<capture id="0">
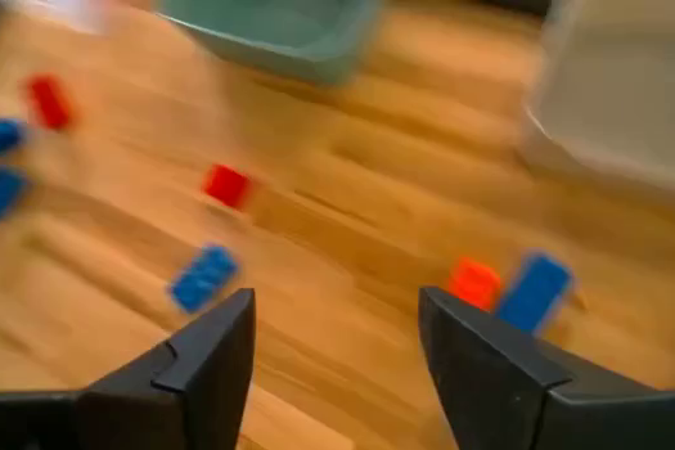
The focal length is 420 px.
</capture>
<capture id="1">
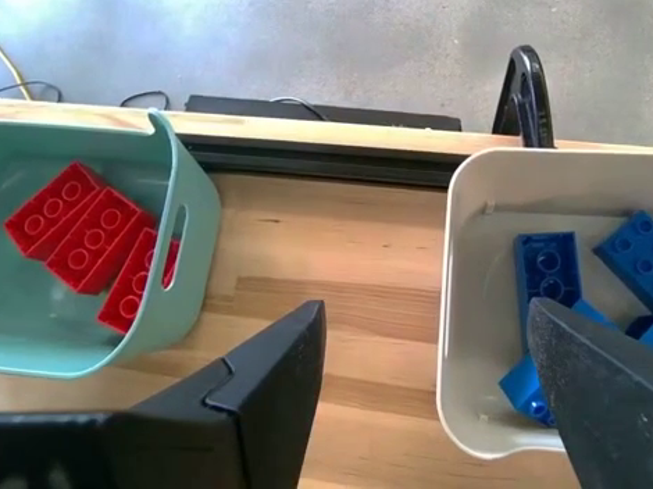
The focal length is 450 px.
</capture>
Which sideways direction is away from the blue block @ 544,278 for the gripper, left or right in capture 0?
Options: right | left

left

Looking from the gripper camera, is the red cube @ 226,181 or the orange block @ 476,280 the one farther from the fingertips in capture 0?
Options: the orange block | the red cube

the red cube

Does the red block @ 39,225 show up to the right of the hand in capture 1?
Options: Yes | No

No

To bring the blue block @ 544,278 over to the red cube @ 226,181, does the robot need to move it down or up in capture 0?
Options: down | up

up

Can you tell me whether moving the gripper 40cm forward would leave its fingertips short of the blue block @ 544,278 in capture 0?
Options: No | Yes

No

